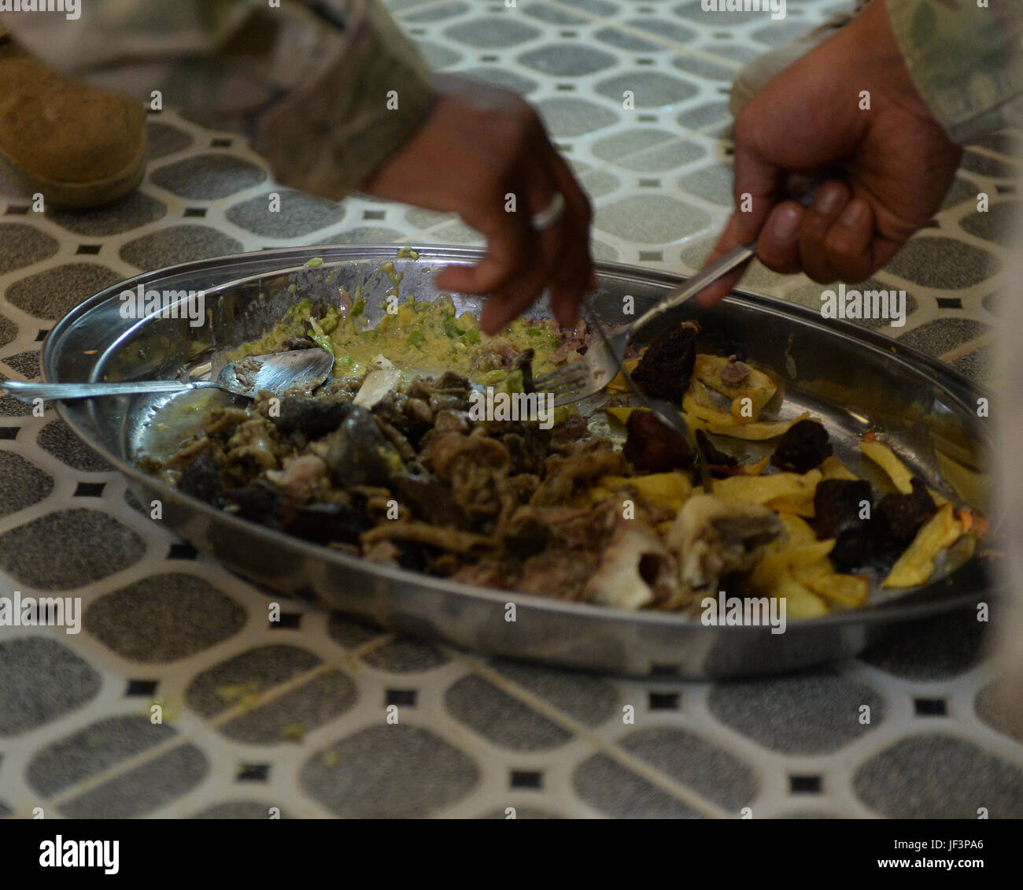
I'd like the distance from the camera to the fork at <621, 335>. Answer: 0.868 meters
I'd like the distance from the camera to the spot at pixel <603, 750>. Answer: 0.721 meters
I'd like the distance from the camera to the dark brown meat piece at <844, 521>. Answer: 0.793 meters
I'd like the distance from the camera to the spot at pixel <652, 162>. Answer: 1.253 meters
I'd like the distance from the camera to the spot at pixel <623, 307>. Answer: 0.961 meters
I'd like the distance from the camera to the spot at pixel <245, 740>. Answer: 0.716 meters
